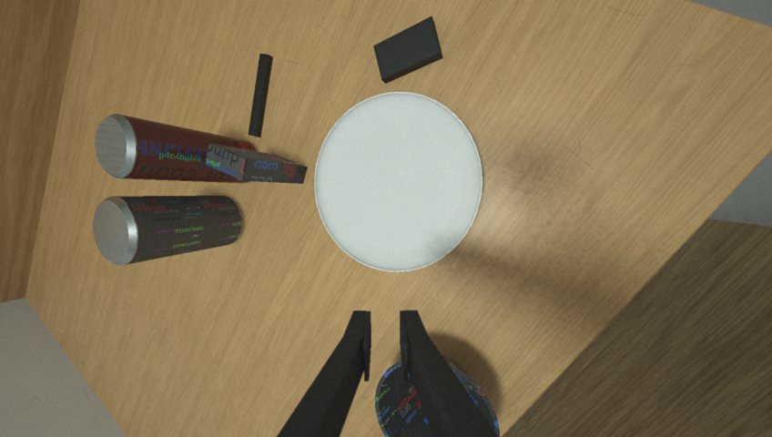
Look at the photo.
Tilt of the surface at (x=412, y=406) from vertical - 27°
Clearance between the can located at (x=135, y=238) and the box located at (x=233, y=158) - 7cm
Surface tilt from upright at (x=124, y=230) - 89°
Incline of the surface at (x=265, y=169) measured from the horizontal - 90°
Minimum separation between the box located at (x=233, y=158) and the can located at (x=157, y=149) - 2cm
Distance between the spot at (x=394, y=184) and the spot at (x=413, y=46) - 13cm
